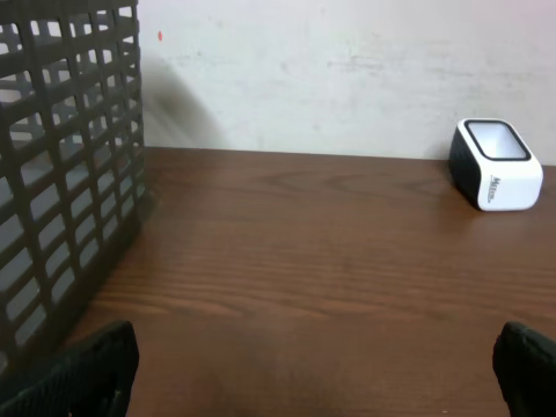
Prompt: quick q: the spot at pixel (57, 381) under 10 centimetres from the cam? Answer yes or no.
Response: Yes

Prompt: quick q: the spot at pixel (44, 58) under 10 centimetres from the cam? Answer yes or no.
Response: No

Prompt: quick q: the spot at pixel (144, 396) under 45 centimetres from the cam? Answer yes or no.
Response: Yes

Prompt: quick q: the spot at pixel (244, 222) under 93 centimetres from the cam? Answer yes or no.
Response: Yes

